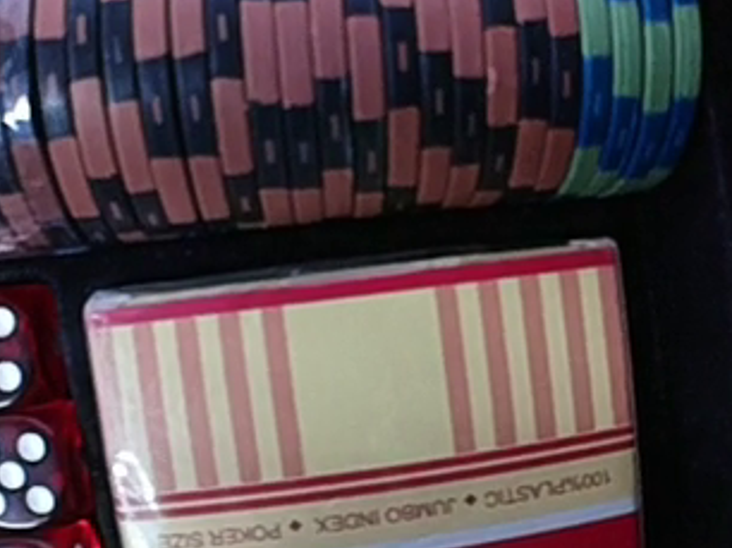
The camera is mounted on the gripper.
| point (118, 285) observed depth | 98 mm |
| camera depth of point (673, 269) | 93 mm |
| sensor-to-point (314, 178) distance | 84 mm |
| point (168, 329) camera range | 93 mm |
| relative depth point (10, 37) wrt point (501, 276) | -22 mm |
